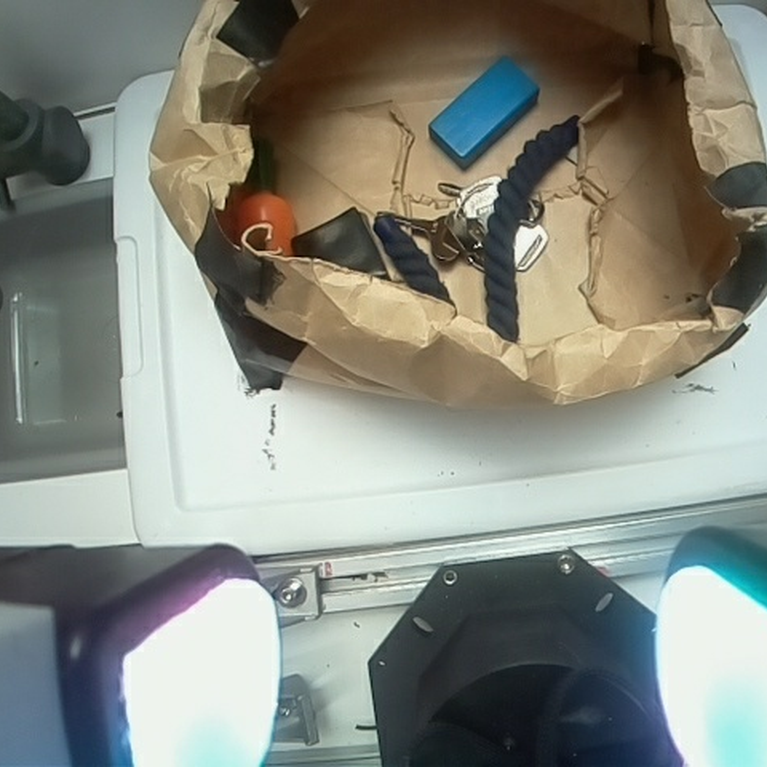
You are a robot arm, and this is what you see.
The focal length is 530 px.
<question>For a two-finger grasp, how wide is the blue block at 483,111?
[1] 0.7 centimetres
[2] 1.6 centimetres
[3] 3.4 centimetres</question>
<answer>[3] 3.4 centimetres</answer>
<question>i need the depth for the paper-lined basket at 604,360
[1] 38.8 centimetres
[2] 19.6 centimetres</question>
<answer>[2] 19.6 centimetres</answer>
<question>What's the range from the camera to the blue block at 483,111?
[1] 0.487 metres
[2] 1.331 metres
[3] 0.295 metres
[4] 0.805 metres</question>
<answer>[3] 0.295 metres</answer>
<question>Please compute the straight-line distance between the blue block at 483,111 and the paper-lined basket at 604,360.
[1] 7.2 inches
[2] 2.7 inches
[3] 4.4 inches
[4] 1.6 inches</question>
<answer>[1] 7.2 inches</answer>
